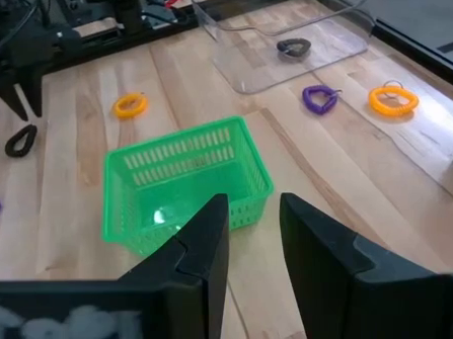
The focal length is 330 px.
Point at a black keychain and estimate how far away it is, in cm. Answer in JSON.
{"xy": [29, 131], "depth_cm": 48.4}
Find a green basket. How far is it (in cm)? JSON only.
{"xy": [166, 172], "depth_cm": 37.7}
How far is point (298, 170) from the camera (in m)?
0.369
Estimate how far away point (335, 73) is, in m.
0.484
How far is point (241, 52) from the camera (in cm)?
44.1
